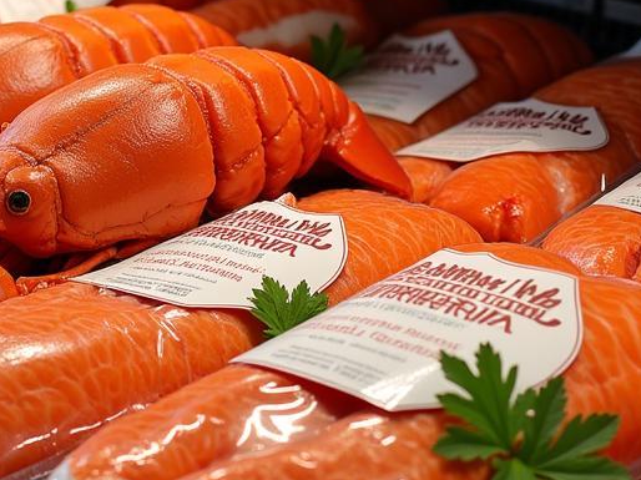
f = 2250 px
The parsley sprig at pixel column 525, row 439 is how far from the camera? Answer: 76.8 cm.
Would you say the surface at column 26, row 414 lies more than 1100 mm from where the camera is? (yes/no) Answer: No.
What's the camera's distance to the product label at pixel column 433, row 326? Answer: 80.6 cm.
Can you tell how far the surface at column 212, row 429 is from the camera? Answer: 79.0 cm.
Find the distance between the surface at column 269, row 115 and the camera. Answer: 99.5 cm.
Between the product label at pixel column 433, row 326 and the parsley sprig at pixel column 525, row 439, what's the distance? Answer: 5.7 cm.
